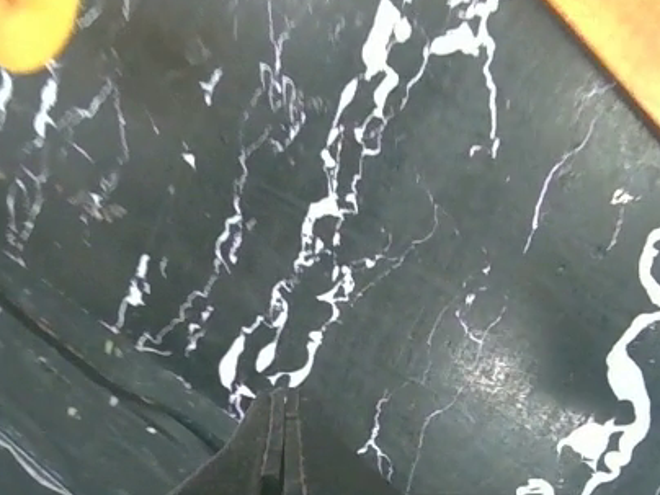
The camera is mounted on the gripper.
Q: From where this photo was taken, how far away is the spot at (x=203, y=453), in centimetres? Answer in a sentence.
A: From where the picture was taken, the spot at (x=203, y=453) is about 33.7 cm away.
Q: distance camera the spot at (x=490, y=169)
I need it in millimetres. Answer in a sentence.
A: The camera sees the spot at (x=490, y=169) at a depth of 281 mm.
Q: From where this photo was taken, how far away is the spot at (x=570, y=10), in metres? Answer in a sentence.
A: Measured from the camera, the spot at (x=570, y=10) is 0.251 m away.
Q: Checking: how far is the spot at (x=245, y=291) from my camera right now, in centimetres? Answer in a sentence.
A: Along the camera's viewing axis, the spot at (x=245, y=291) is 32.5 cm out.
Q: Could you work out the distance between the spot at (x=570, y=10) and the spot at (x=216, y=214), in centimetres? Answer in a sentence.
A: Measured in 3D, the distance from the spot at (x=570, y=10) to the spot at (x=216, y=214) is 17.0 cm.
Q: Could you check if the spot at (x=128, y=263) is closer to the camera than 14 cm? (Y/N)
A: N
